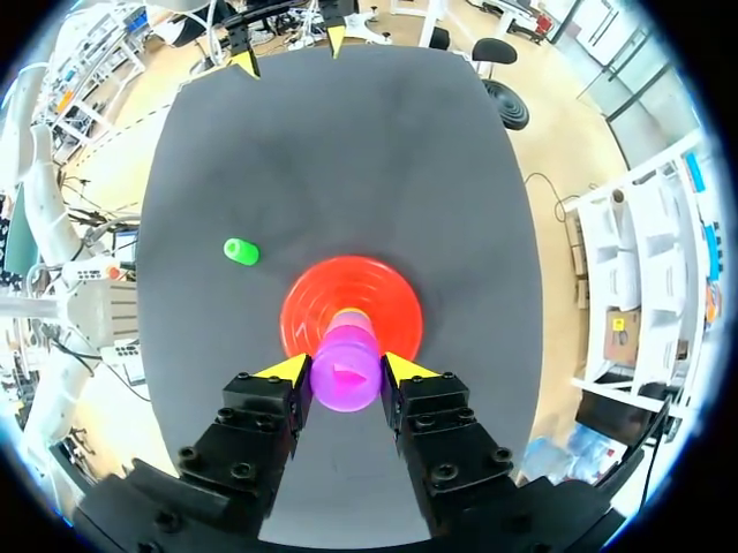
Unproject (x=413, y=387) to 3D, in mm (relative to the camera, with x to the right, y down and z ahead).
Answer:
(22, 44, 82)

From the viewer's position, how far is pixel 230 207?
31.4cm

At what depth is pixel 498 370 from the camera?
281 millimetres

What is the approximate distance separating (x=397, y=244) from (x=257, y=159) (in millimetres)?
242

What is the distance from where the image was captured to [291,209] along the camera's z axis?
1.023ft

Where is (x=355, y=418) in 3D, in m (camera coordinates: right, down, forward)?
(0.001, 0.198, 0.280)

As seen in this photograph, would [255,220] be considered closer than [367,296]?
No

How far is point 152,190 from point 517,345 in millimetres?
668

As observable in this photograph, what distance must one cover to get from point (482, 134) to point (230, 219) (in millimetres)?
418

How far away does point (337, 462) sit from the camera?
27.1 cm

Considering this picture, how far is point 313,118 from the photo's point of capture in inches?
12.86

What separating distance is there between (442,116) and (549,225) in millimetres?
1252

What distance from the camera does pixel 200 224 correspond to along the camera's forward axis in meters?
0.313

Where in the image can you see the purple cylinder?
(345, 370)

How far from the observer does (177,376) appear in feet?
0.951

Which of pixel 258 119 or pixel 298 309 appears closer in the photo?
pixel 298 309

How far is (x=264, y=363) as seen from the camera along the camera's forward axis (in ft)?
0.953
